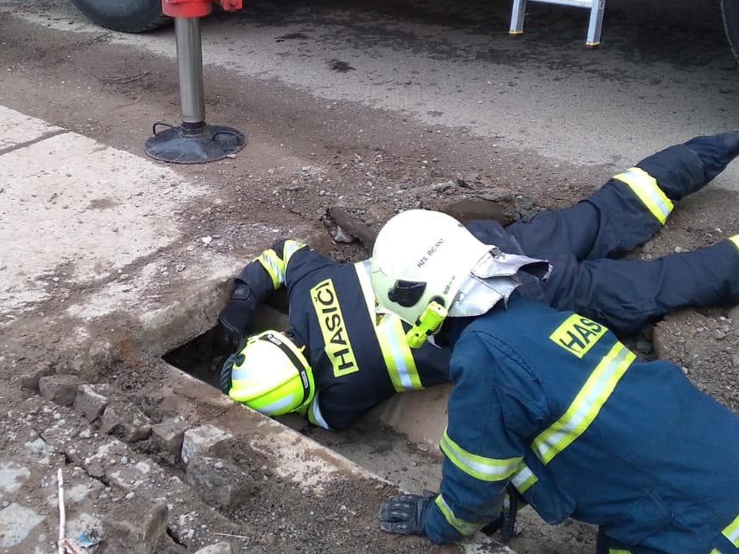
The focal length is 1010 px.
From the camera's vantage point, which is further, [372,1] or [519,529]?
[372,1]

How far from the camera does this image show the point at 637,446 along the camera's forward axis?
7.87 feet

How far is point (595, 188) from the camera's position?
4.18 metres

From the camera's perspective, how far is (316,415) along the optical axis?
339 centimetres

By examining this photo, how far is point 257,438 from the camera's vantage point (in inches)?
112

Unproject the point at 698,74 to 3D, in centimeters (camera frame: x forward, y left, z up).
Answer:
(532, -168, 105)

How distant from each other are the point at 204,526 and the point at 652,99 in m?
3.43

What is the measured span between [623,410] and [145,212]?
2237 mm

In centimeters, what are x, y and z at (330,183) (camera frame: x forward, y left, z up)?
(420, 17, 39)

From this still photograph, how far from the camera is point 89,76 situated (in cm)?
544

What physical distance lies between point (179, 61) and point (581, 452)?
8.80ft

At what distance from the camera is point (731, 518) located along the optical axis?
2460mm

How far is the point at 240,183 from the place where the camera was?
421 centimetres

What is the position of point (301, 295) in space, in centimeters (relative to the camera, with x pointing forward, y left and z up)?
(331, 23, -6)

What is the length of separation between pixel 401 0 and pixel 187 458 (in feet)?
15.7

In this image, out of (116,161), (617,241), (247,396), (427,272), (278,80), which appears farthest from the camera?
(278,80)

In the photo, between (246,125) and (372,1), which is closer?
(246,125)

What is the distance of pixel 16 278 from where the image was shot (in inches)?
139

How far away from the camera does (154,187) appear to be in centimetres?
418

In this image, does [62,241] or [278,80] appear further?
[278,80]

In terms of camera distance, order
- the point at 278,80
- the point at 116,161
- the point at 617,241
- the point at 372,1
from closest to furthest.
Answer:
the point at 617,241
the point at 116,161
the point at 278,80
the point at 372,1

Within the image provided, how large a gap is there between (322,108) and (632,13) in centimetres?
235

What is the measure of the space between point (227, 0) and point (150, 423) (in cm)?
216
